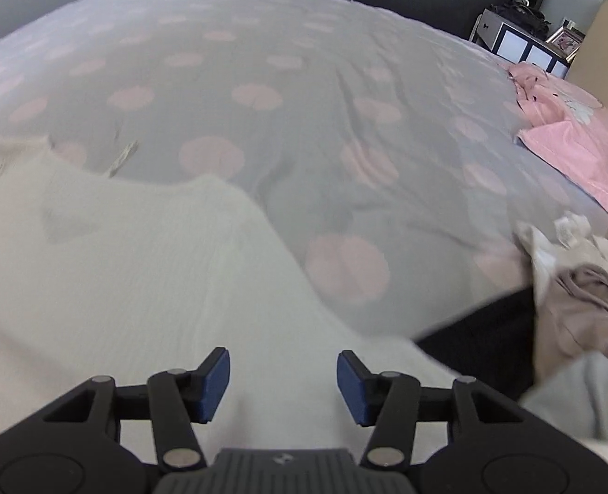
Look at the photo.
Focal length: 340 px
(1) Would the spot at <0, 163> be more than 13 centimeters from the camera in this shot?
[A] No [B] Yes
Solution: B
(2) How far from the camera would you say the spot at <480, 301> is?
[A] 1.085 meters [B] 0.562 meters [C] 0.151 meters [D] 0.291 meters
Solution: D
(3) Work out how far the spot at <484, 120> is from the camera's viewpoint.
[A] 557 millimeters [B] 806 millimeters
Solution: A
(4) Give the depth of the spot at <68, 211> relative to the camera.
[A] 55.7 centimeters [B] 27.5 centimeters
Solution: B
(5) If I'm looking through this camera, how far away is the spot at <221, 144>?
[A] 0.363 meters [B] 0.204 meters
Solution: A
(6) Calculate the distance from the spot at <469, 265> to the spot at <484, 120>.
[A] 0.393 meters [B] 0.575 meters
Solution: A
